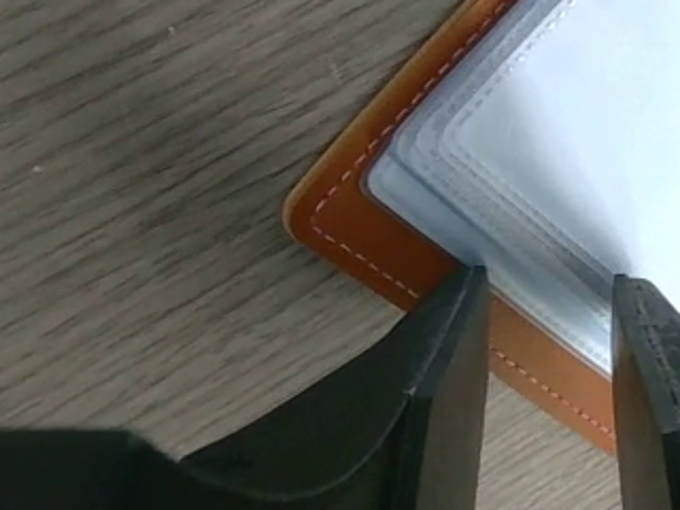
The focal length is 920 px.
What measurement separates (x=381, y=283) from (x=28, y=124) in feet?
0.174

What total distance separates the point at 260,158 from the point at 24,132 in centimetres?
3.0

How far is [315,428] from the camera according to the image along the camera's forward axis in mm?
87

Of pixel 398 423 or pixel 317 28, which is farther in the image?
pixel 317 28

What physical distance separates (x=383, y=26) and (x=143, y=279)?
0.050m

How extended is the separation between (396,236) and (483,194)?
1.5 centimetres

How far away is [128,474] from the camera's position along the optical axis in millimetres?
40

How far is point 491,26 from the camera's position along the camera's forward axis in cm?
13.1

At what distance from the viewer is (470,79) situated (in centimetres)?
13.1

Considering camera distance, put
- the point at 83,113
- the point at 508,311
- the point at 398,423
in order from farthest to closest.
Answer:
1. the point at 508,311
2. the point at 83,113
3. the point at 398,423

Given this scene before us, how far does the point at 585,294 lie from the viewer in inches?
5.88

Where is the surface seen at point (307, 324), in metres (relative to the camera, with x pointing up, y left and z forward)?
(-0.011, 0.004, 0.151)

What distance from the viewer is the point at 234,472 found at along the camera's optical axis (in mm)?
77

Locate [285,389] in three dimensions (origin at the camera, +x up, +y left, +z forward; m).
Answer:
(-0.021, 0.008, 0.156)

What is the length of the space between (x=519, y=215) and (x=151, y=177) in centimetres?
5.3

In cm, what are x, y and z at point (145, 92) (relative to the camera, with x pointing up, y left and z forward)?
(2.2, 2.5, 12.9)

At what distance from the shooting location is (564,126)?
0.133 meters

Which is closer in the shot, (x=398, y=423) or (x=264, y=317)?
(x=398, y=423)

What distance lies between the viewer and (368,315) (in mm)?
153

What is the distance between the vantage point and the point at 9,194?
132 mm

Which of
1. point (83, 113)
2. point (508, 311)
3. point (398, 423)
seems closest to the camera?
point (398, 423)

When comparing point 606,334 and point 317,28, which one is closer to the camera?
point 317,28
